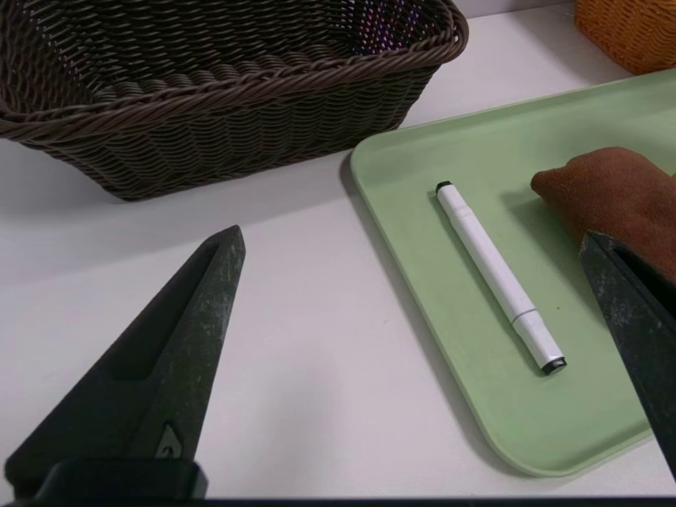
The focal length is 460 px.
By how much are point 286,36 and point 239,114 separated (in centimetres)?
18.2

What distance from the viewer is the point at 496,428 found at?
0.782ft

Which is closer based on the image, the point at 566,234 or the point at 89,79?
the point at 566,234

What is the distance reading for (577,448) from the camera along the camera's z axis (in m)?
0.232

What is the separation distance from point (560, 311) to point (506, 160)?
13.8 centimetres

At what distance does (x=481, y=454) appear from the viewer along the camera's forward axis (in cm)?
23.5

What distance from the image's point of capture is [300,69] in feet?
0.892

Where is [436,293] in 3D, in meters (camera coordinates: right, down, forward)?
(0.064, 0.026, 0.289)

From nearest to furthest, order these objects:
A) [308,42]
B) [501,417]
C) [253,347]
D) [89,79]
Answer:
1. [501,417]
2. [253,347]
3. [89,79]
4. [308,42]

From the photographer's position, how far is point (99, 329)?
0.284 m

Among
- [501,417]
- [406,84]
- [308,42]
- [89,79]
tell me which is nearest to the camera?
[501,417]

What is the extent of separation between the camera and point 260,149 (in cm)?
33.5

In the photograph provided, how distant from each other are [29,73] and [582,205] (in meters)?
0.370

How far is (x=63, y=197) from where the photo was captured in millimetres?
346

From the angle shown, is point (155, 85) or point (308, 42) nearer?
point (155, 85)

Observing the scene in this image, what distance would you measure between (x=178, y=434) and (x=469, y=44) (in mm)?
489

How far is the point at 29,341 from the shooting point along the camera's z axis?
28.1 centimetres

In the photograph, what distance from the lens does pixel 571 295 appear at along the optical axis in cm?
28.6

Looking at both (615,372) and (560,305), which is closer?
(615,372)

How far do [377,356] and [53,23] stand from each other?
13.52 inches

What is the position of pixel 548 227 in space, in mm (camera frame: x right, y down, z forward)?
(154, -19, 319)

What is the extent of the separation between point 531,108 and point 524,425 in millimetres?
279

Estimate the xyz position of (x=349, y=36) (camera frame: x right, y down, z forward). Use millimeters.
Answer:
(12, -205, 429)
